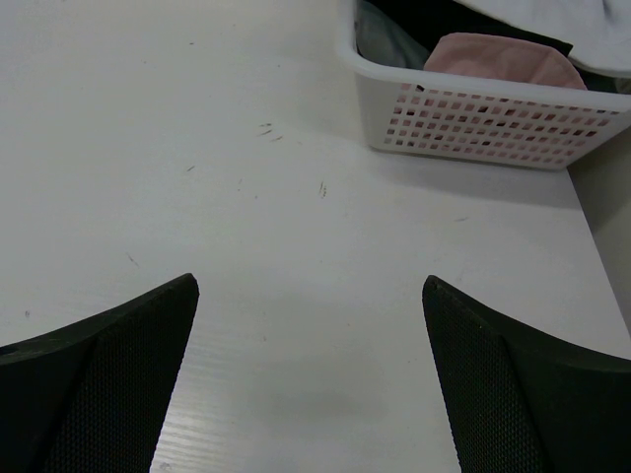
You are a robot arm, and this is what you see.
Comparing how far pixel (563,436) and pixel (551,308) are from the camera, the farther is pixel (551,308).
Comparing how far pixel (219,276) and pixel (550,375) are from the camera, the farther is pixel (219,276).
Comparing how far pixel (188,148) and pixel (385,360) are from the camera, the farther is pixel (188,148).
